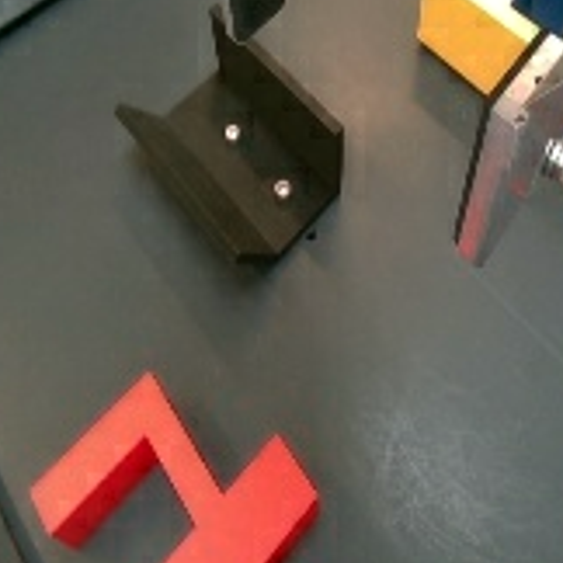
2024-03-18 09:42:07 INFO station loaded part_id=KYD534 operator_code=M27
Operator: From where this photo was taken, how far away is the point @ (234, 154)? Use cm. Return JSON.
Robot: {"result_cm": 36.5}
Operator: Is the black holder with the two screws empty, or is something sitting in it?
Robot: It's empty
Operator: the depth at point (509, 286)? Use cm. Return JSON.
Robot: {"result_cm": 32.1}
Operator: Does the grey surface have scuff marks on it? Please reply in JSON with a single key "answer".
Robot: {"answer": "yes"}
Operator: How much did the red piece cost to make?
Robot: Can't tell from the photo
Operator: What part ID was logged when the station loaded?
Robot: KYD534
